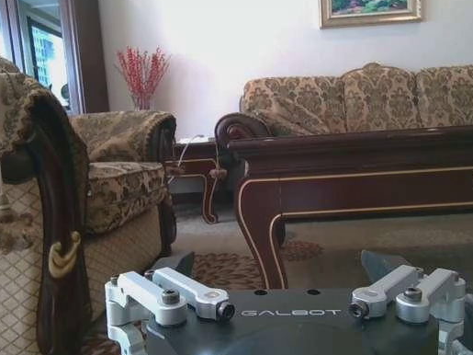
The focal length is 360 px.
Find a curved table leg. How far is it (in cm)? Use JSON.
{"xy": [257, 200], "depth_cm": 94.4}
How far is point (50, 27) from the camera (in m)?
2.638
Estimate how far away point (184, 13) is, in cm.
294.5
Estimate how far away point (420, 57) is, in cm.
290.8
